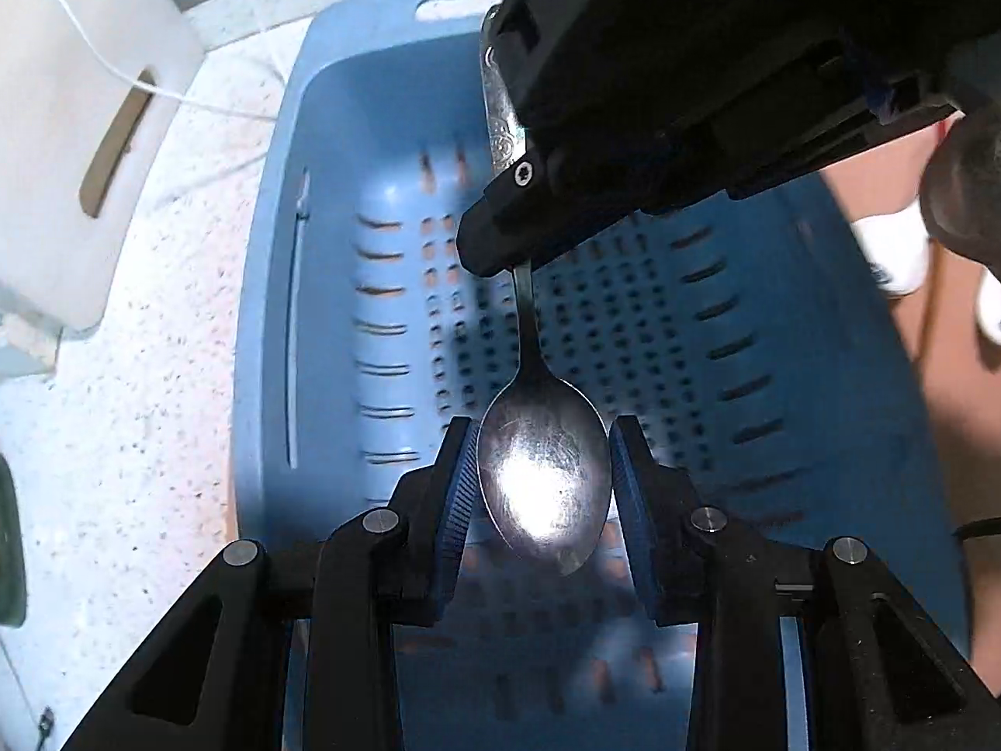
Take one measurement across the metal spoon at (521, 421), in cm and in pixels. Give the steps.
Real span: about 3.0 cm
Endpoints: (480, 426), (598, 414)
Span in the image = sqrt((598 - 480)^2 + (426 - 414)^2) = 119 px
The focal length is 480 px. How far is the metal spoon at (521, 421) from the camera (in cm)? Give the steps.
Distance = focal length * real span / span in the image = 480 * 3.0 / 119 = 12.1 cm
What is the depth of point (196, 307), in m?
0.20
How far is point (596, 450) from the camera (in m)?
0.11
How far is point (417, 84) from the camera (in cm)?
18.4
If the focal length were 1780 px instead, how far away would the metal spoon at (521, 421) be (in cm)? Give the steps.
Distance = focal length * real span / span in the image = 1780 * 3.0 / 119 = 44.9 cm
